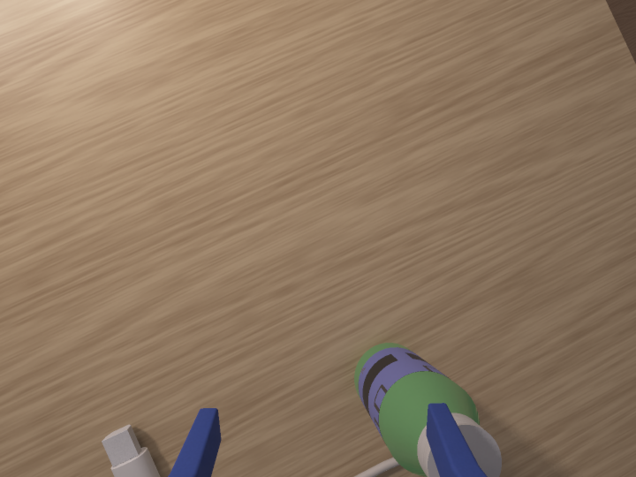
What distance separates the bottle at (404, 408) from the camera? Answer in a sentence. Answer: In this image, the depth of the bottle at (404, 408) is roughly 0.200 meters.
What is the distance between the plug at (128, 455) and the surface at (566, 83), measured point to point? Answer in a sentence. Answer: Going straight from the plug at (128, 455) to the surface at (566, 83) covers 0.374 meters.
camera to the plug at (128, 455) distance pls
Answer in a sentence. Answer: Looking through the camera, the plug at (128, 455) is about 0.262 meters away.
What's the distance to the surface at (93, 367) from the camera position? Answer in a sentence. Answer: The surface at (93, 367) appears at a camera distance of 0.275 meters.
